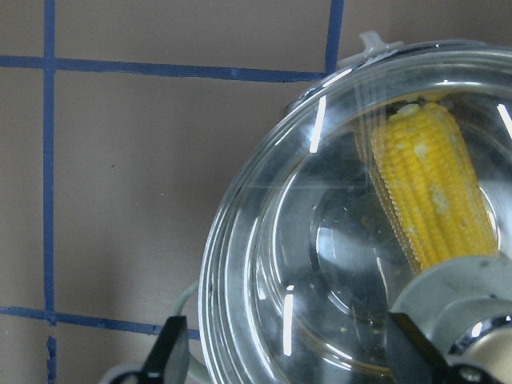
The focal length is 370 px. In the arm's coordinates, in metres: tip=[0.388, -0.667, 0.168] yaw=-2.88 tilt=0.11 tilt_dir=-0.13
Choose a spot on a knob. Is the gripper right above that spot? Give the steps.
Knob: pixel (469, 319)
Spot straight below the gripper: (290, 256)
Offset right in the image: about 0.066 m
Offset up in the image: about 0.013 m (measured parallel to the ground, though from here the point appears below the landing spot)
Image right, in the arm's axes = (cos(yaw), sin(yaw)) = (cos(-2.88), sin(-2.88)) = (-0.966, -0.259)
Image up, in the arm's axes = (-sin(yaw), cos(yaw)) = (0.259, -0.966)
Move = offset right * image right + offset up * image up = 0.066 * (-0.966, -0.259) + 0.013 * (0.259, -0.966) = (-0.060, -0.030) m
Target = tip + move = (0.388, -0.667) + (-0.060, -0.030) = (0.328, -0.697) m
Length of the move = sqrt((-0.060)^2 + (-0.030)^2) = 0.067 m
Lined up (within 0.02 m)? 0.067 >= 0.02, so no
